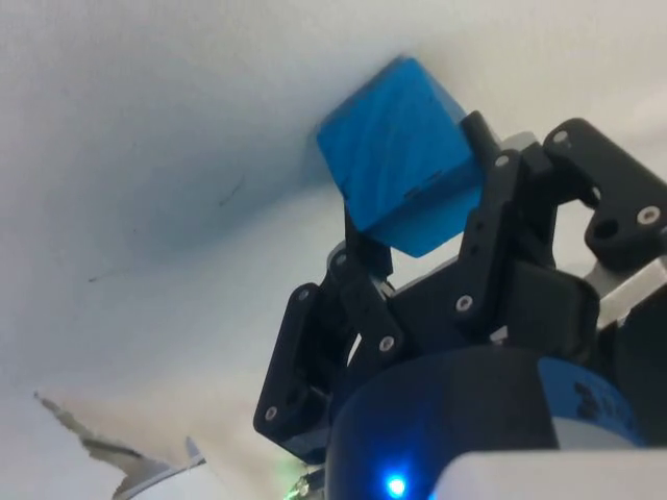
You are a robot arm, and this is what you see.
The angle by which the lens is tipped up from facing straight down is 60°.
